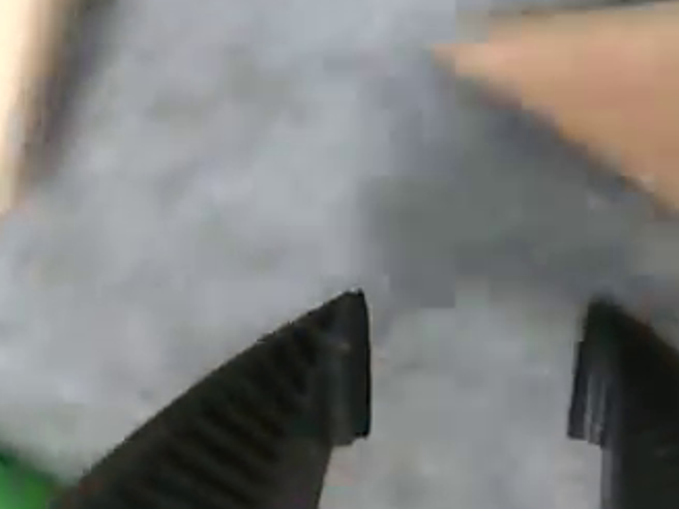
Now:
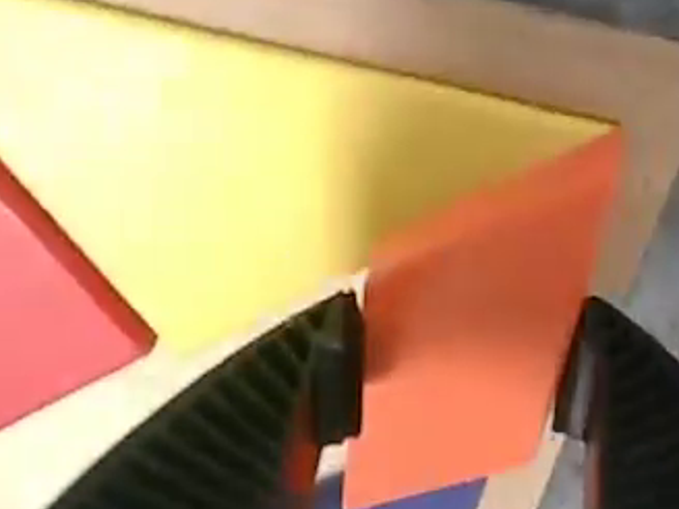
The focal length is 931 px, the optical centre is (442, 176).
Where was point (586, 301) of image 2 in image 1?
moved
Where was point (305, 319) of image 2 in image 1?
on the gripper
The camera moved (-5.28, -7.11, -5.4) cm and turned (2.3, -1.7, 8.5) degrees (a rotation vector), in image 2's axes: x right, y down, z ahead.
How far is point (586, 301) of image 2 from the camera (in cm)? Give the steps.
Match in image 1: it moved, so can't triangulate
Depth ≈ 12.6 cm
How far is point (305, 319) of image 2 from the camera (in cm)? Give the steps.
Match in image 1: it moves with the camera, so can't triangulate
Depth ≈ 11.9 cm
